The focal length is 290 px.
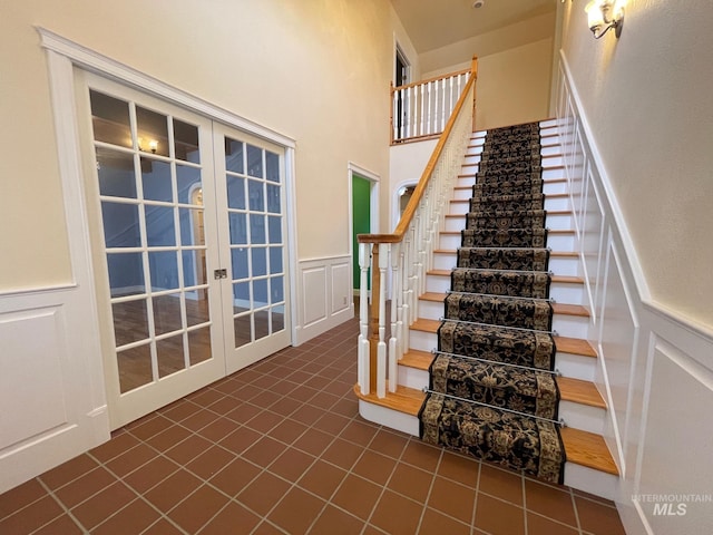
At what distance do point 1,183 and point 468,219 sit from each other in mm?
3193

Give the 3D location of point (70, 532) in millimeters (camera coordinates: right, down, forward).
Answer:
(-1185, 1098, 1188)

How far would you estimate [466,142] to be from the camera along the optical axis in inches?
166

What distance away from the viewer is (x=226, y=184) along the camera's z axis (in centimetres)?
242

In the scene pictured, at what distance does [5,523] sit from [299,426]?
4.22 ft

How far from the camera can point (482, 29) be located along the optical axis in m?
5.73

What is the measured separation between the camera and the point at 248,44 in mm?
2457

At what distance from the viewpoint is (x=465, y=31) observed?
5836 mm

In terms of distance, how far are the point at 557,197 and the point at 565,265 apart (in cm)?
91

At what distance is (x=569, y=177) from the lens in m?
2.79

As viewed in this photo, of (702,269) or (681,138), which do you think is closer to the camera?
(702,269)

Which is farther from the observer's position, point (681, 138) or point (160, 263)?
point (160, 263)

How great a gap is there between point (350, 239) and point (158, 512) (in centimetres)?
314

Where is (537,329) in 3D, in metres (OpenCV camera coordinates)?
(1.23, 0.42, 1.95)

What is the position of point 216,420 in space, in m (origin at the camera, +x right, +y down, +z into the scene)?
(-0.92, 1.01, 1.88)

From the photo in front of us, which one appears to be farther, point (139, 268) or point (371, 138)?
point (371, 138)

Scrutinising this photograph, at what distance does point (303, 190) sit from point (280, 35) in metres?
1.44

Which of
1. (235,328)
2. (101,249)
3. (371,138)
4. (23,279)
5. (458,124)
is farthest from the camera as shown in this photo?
(371,138)

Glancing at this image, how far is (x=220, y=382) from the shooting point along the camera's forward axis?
236 cm

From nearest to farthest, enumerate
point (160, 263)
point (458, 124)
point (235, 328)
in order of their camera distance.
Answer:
point (160, 263), point (235, 328), point (458, 124)

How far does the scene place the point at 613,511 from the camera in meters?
1.25

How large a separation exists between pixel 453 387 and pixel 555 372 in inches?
23.8

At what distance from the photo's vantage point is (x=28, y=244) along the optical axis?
4.62 ft
